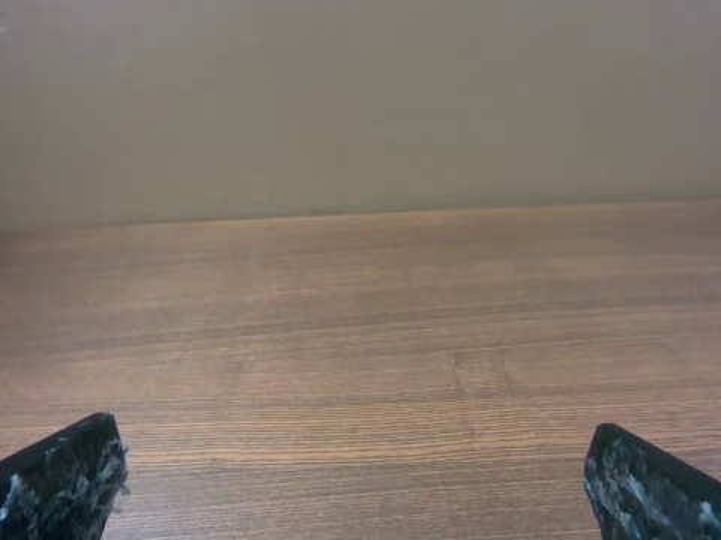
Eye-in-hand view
Prompt: Is the spot at 394,143 less than 100 centimeters from the camera? (Y/N)
Response: Y

Prompt: Using depth, how far is the spot at 394,143 from the spot at 269,180?
Response: ~16.3 centimeters

Prompt: From the camera, how far is the spot at 355,74?
Response: The depth is 55.6 centimeters.

Prompt: How far does the spot at 129,315 sit from the spot at 355,74?
Response: That's roughly 35.4 centimeters.

Prompt: Tell me how far into the scene the spot at 111,74 sits, measured from the camera.
Response: Depth: 55.1 centimeters.

